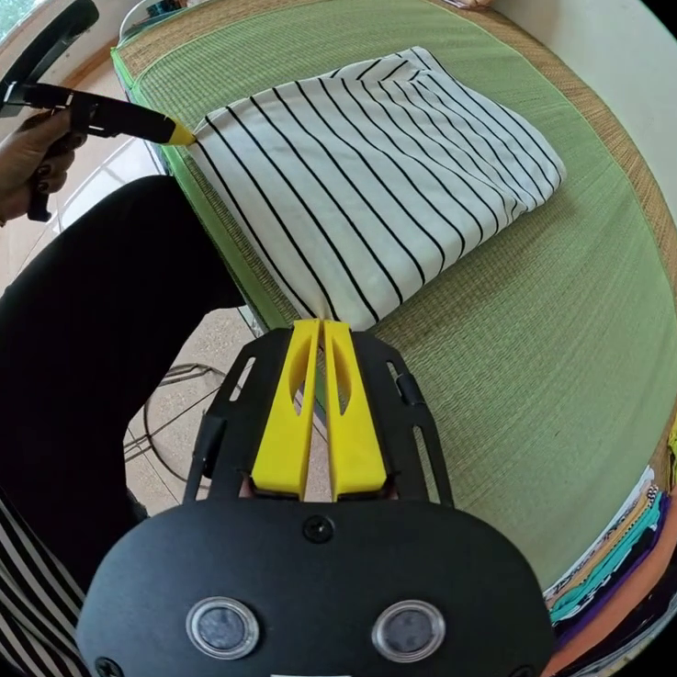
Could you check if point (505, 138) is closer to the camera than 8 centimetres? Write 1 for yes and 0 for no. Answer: 0
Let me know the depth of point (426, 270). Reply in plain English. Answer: The camera is separated from point (426, 270) by 16.1 centimetres.
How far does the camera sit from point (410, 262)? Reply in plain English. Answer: Along the camera's viewing axis, point (410, 262) is 15.6 centimetres out.
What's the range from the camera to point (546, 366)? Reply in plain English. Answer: The camera sees point (546, 366) at a depth of 19.0 centimetres.
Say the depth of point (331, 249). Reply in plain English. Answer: Point (331, 249) is at a depth of 15.6 centimetres.
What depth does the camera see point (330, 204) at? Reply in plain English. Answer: From where the picture was taken, point (330, 204) is about 15.7 centimetres away.
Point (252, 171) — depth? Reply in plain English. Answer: Measured from the camera, point (252, 171) is 15.4 centimetres away.
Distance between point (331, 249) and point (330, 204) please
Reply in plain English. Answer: The distance of point (331, 249) from point (330, 204) is about 3.3 centimetres.
